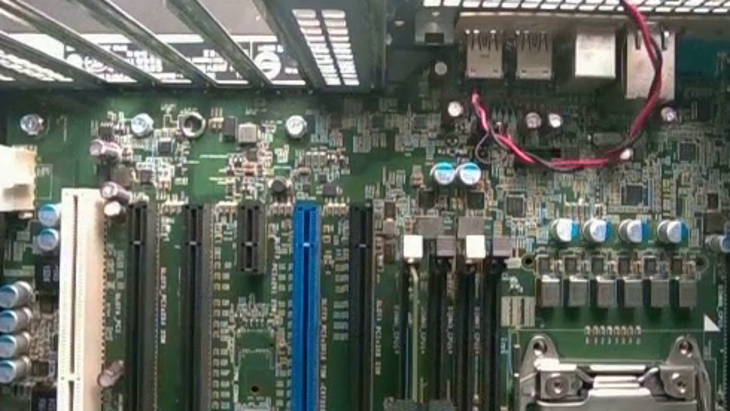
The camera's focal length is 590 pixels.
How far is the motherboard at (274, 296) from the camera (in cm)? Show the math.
Physical size ≈ 26.8 cm
Opposite edges: (28, 307), (728, 276)
Size in pixels = √((728 - 28)² + (307 - 276)²) = 701 px
Depth = focal length · physical size / size in pixels = 590 · 26.8 / 701 = 22.6 cm
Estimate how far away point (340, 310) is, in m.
0.223
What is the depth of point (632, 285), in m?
0.218
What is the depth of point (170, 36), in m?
0.176
